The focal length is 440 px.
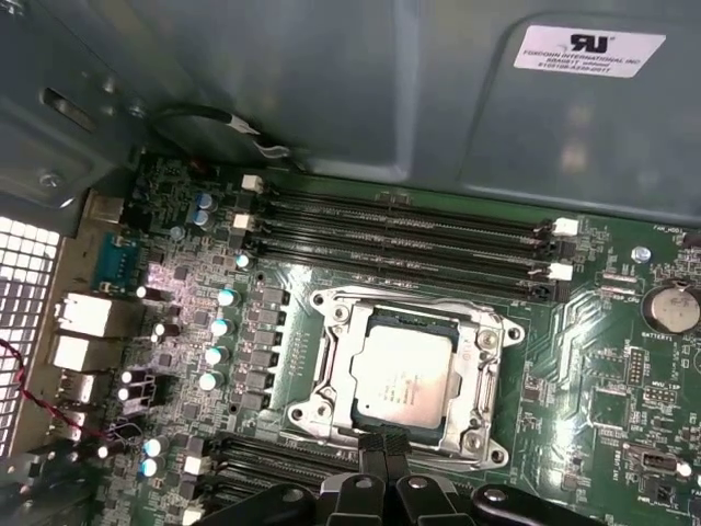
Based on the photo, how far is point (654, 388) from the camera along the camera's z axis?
192 millimetres

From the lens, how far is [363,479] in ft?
0.380

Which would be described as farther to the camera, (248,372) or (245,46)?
(248,372)

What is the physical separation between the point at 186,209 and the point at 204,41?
0.112 m

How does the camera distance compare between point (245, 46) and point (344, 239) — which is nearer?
point (245, 46)

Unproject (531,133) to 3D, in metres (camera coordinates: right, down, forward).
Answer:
(0.063, -0.047, 0.149)

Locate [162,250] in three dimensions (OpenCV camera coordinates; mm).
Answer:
(-99, -10, 229)

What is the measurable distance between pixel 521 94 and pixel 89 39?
141mm

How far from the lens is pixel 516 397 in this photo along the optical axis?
0.198m

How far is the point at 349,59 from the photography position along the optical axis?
132 mm

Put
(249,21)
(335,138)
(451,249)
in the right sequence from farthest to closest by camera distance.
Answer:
(451,249), (335,138), (249,21)

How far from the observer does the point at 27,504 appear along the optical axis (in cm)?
19.1

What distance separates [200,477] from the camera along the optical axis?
19.4 cm

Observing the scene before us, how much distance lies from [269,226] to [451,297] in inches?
3.79

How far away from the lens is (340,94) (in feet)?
0.504

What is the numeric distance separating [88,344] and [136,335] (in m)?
0.026

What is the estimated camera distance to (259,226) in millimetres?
213
